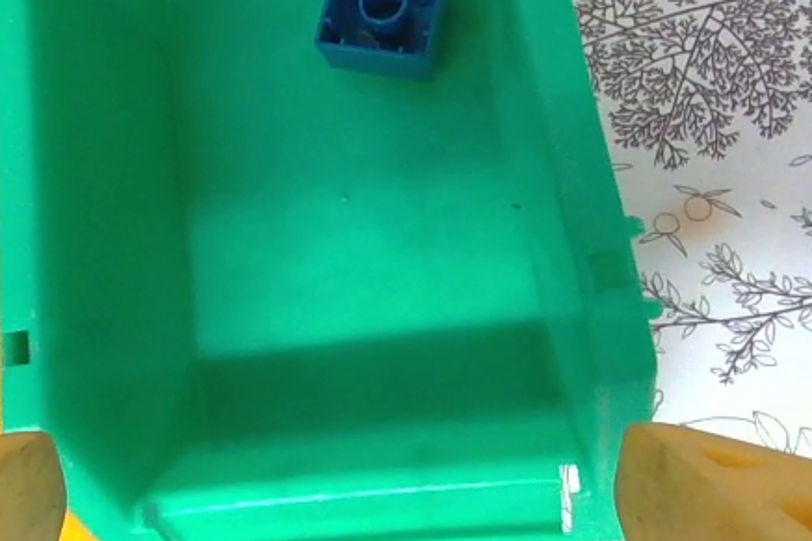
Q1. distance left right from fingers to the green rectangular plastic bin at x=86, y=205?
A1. left by 2.2 inches

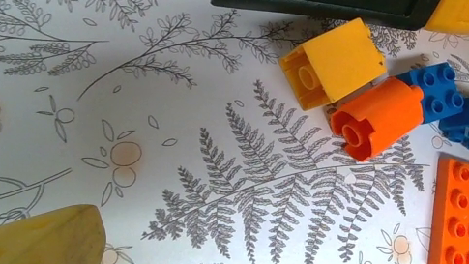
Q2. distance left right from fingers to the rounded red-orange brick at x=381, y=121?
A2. right by 1.8 inches

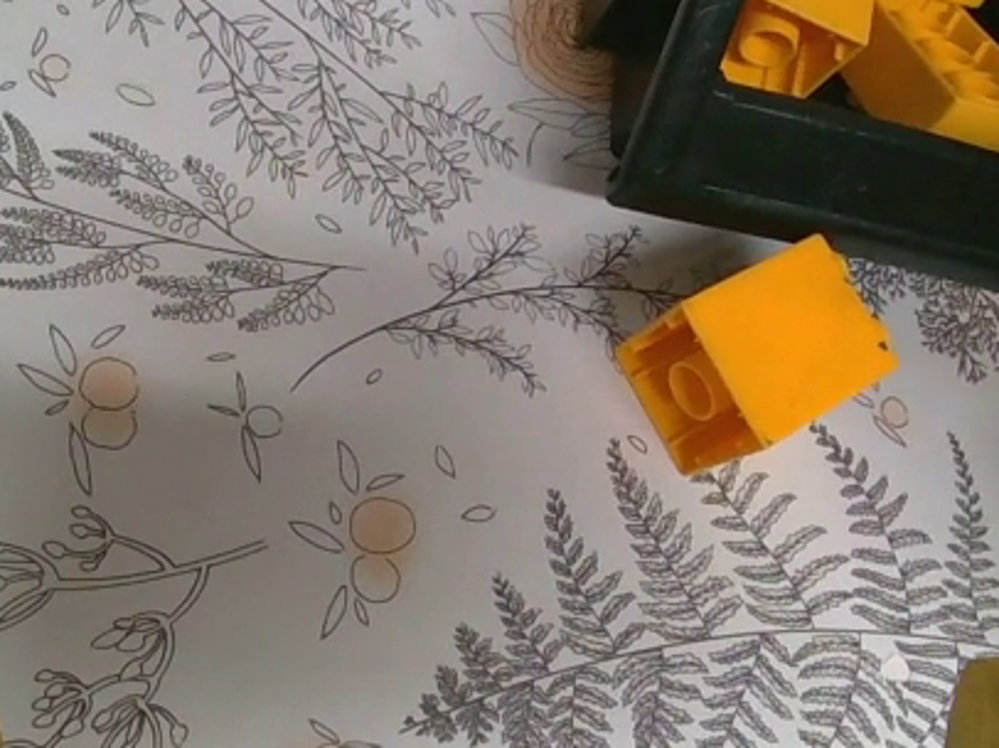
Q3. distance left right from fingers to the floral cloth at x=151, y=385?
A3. left by 2.3 inches

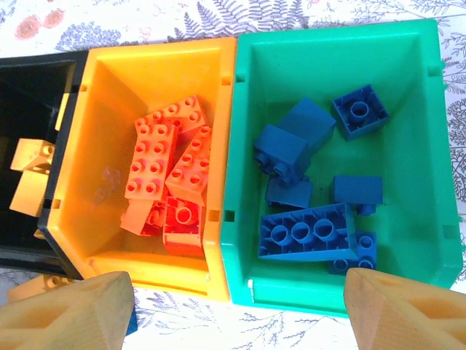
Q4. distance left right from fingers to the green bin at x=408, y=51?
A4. right by 4.3 inches

